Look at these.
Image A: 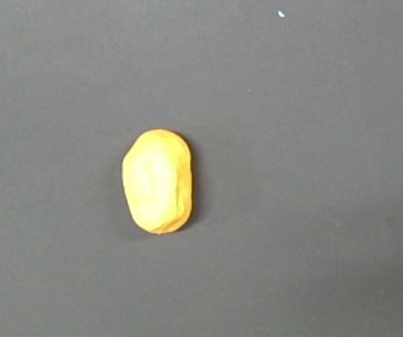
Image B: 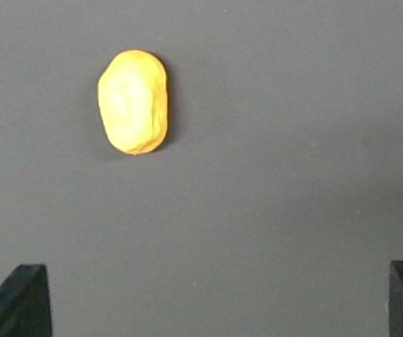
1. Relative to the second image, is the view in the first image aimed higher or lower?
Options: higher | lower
higher
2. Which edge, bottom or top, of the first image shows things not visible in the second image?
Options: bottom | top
top
